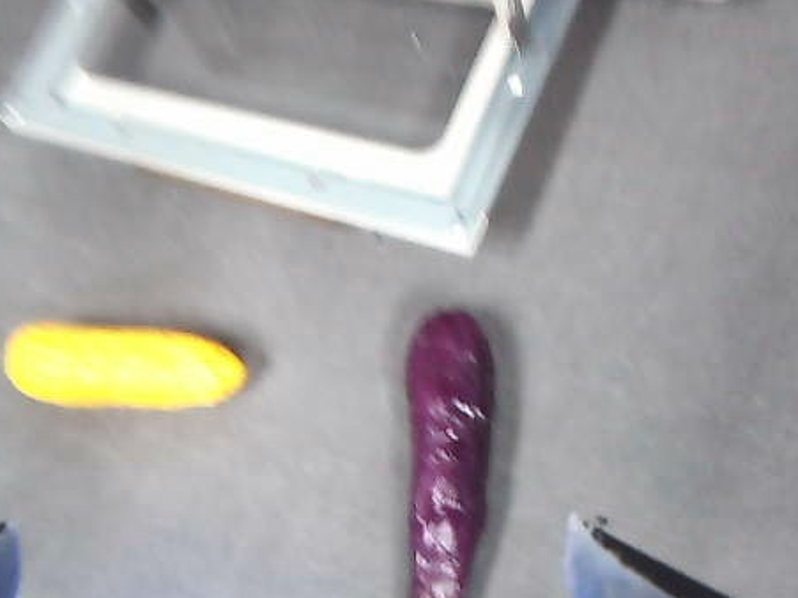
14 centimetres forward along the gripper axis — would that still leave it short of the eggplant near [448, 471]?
Yep

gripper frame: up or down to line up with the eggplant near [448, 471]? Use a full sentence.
To aim directly at the eggplant near [448, 471], the end effector must shift, in its own frame, down.

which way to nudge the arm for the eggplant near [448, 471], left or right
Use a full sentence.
With the gripper as reference, the eggplant near [448, 471] sits to the right.

